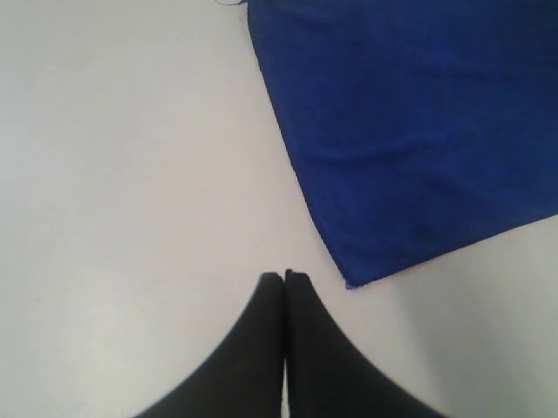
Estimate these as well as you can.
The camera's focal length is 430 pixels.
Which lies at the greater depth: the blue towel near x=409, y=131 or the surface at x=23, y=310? the blue towel near x=409, y=131
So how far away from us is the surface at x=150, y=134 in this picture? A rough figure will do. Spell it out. thirty-eight centimetres
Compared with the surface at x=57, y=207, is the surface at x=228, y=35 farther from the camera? yep
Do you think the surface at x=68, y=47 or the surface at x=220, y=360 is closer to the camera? the surface at x=220, y=360
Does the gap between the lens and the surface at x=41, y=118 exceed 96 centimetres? nope
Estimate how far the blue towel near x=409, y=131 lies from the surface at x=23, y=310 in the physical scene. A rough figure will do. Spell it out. thirty-five centimetres
